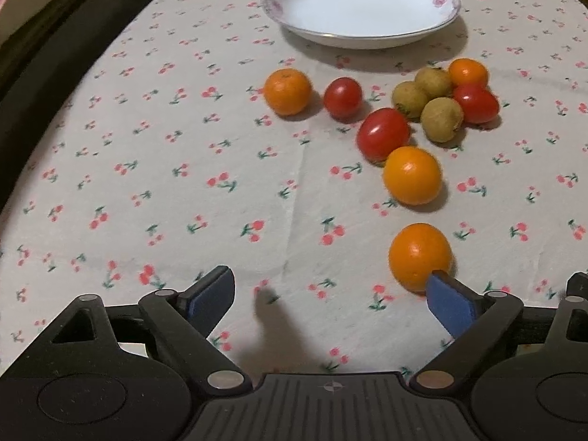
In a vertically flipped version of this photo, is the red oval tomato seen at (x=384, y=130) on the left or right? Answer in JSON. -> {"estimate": "right"}
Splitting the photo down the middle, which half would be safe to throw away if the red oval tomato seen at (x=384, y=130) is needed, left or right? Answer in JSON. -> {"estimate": "left"}
